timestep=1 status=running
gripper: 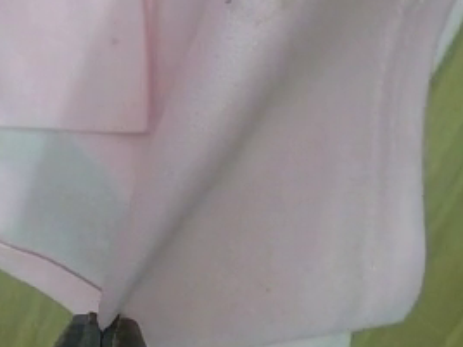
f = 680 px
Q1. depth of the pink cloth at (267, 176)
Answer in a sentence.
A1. Its depth is about 19.1 centimetres.

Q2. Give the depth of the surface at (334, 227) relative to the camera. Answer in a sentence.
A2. It's about 20.1 centimetres away.

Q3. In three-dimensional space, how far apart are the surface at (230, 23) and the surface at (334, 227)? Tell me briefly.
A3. Around 6.7 centimetres, point to point.

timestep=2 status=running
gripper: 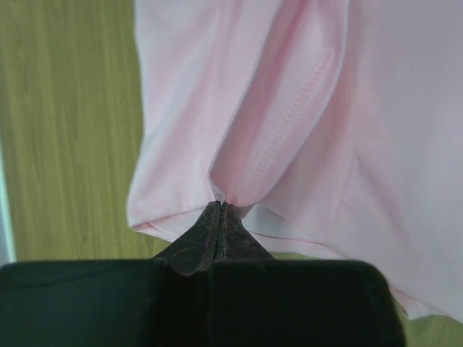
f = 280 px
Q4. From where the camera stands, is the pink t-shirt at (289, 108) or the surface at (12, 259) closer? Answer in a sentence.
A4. It looks like the pink t-shirt at (289, 108) is nearer.

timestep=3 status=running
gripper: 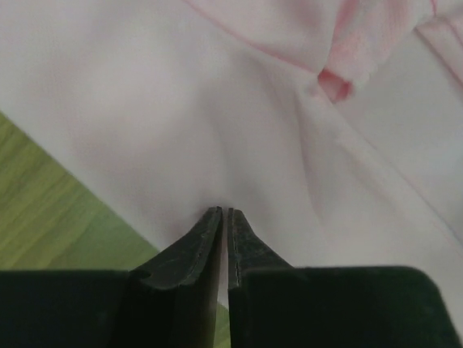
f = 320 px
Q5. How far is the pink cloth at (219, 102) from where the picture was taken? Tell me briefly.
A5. 14.1 centimetres.

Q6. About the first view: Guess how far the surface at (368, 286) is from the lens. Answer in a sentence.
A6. I'd estimate 20.7 centimetres.

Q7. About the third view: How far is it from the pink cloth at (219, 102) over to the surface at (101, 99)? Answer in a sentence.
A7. They're about 5.2 centimetres apart.

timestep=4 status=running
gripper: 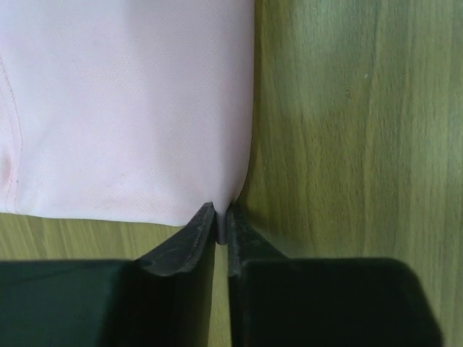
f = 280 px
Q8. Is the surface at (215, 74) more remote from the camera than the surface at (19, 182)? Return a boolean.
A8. false

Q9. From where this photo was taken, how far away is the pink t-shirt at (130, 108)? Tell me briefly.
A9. 15.1 centimetres or so.

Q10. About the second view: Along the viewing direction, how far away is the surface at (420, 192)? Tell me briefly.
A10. 16.7 centimetres from the camera.

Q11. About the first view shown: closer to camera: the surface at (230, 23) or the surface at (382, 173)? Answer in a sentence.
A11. The surface at (230, 23) is closest.

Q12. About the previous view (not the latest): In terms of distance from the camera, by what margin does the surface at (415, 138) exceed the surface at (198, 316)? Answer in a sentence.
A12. The surface at (415, 138) is 8.6 centimetres farther back.

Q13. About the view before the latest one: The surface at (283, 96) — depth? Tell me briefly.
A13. 14.1 centimetres from the camera.

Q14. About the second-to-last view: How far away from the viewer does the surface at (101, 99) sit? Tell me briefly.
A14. Estimated at 14.0 centimetres.

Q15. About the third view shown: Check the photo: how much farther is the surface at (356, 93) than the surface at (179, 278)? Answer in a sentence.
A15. The surface at (356, 93) is farther by 7.0 centimetres.

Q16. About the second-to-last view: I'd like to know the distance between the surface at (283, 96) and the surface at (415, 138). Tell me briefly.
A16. approx 6.6 centimetres

